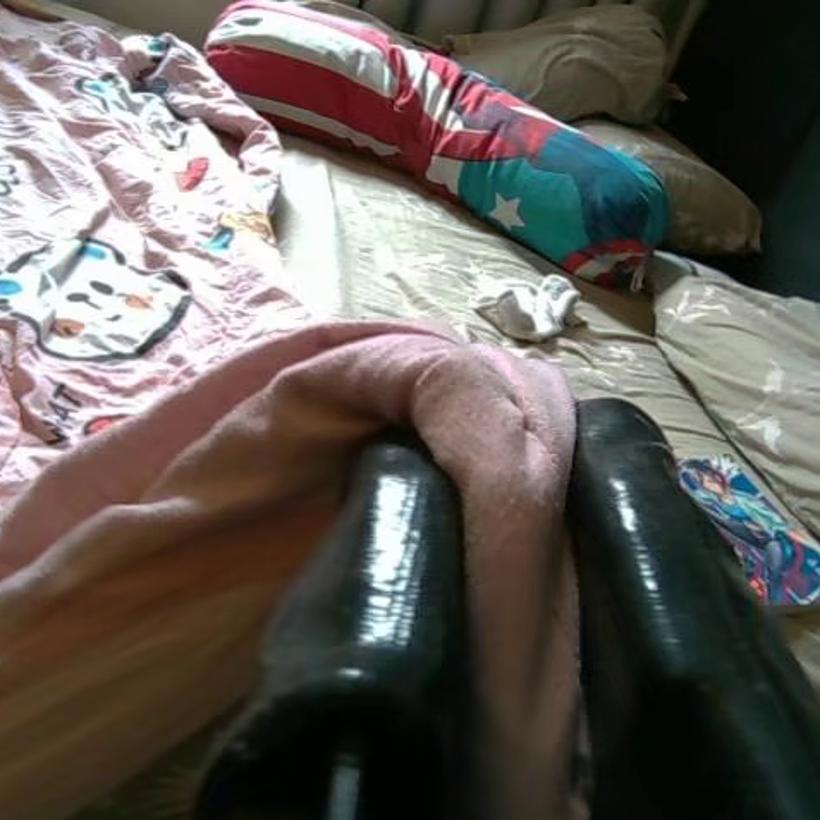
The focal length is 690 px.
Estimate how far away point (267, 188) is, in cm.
89.6
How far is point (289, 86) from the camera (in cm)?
115.5
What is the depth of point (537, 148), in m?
1.082
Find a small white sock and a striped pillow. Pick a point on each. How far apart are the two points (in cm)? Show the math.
Small white sock: at (530, 312), depth: about 92.0 cm
Striped pillow: at (442, 122), depth: about 114.4 cm
Offset in the image plane: about 36.7 cm
Depth offset = 114.4 - 92.0 = 22.4 cm
Straight-line distance = sqrt(offset in the image plane^2 + depth offset^2) = sqrt(36.7^2 + 22.4^2) = 43.0 cm
